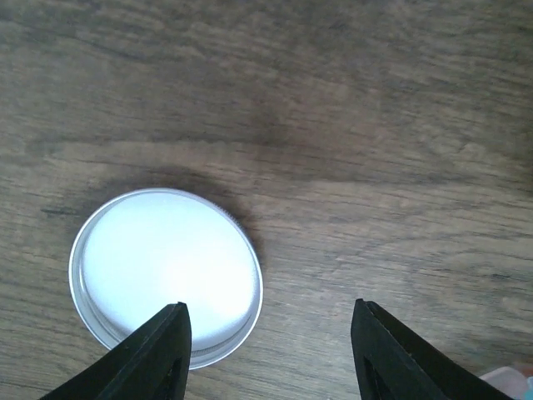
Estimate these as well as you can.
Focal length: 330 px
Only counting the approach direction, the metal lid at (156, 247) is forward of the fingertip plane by 5.3cm.
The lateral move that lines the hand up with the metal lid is 5.2cm to the left.
